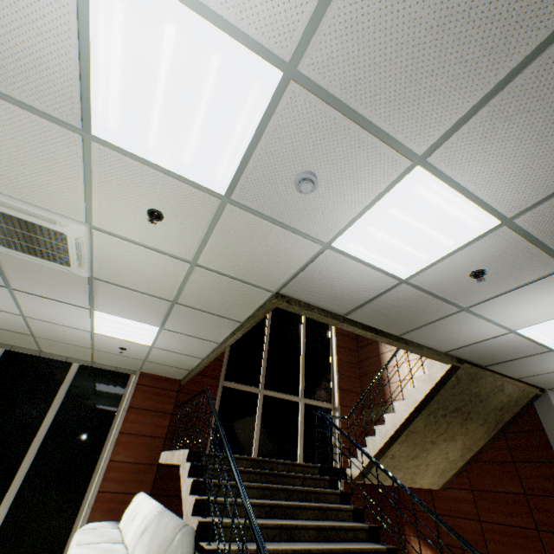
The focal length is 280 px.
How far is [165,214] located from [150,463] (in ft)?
19.6

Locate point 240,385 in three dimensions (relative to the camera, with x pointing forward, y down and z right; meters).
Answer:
(7.80, 3.06, -1.04)

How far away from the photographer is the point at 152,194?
224 cm

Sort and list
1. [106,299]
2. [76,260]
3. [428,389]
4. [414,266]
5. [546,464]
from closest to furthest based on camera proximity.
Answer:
[414,266] → [76,260] → [106,299] → [428,389] → [546,464]

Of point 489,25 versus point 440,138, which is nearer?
point 489,25

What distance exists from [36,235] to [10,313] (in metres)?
2.78

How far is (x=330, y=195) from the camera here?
2.12 m

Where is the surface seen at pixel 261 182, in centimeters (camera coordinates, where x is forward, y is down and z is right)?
(207, -71, -11)

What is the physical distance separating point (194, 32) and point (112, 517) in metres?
7.45

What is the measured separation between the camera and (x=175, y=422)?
6477mm

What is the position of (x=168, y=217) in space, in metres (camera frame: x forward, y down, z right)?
(2.44, -0.52, -0.96)

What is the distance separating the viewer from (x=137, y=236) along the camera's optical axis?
2.68 meters

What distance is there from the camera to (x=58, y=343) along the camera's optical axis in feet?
17.8

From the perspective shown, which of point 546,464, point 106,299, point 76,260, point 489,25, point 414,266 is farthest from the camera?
point 546,464

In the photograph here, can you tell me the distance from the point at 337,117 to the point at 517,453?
7294 millimetres

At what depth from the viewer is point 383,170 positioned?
1921 mm

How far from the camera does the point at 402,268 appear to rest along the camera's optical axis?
2.76 metres

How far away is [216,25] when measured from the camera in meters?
1.37

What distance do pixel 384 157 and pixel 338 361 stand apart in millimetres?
8859

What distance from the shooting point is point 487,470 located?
5.78 metres

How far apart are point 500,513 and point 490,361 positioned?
3458 mm

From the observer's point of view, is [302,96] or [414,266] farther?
[414,266]
